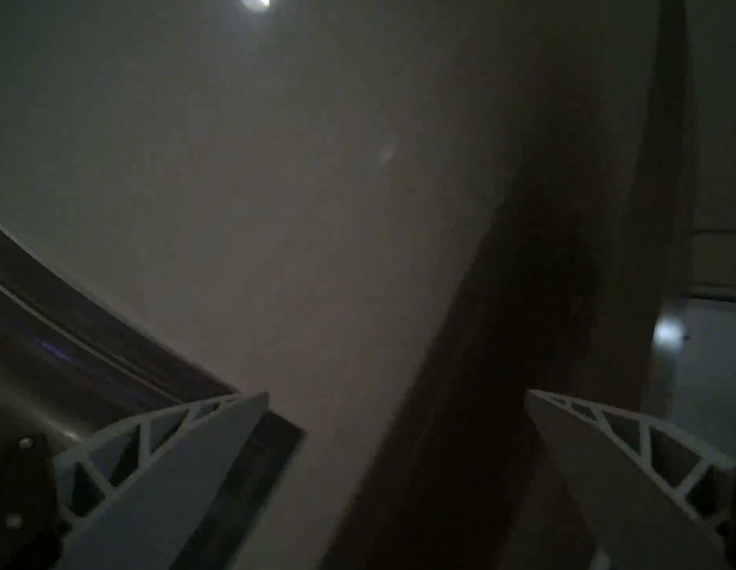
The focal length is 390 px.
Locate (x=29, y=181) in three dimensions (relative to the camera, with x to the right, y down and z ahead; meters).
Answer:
(-0.176, -0.053, 0.177)

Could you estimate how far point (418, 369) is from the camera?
1.382 feet

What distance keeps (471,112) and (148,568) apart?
0.501 meters

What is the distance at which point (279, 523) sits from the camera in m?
0.306

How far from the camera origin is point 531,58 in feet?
1.849

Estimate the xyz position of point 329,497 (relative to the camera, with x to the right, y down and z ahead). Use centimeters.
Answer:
(-3.7, 19.6, 34.2)

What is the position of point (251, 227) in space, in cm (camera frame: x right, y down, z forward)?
(-8.2, -4.1, 27.3)

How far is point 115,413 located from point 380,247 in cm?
24.6

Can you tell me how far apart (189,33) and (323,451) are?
33.3 cm

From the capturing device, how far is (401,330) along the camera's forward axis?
395 millimetres

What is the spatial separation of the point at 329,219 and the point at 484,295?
0.278m

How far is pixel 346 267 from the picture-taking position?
1.107 ft

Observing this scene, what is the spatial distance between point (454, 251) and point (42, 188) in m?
0.385

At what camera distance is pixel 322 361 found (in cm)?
32.8

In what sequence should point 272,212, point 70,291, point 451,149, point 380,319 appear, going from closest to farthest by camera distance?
1. point 70,291
2. point 272,212
3. point 380,319
4. point 451,149

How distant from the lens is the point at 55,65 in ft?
0.578

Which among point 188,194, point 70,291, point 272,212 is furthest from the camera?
point 272,212

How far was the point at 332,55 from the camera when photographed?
0.307 meters

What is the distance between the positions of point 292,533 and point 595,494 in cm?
31.2

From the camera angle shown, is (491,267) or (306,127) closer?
(306,127)

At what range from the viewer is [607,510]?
7.6 cm

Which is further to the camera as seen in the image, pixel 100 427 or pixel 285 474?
pixel 285 474

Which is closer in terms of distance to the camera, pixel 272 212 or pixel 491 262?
pixel 272 212
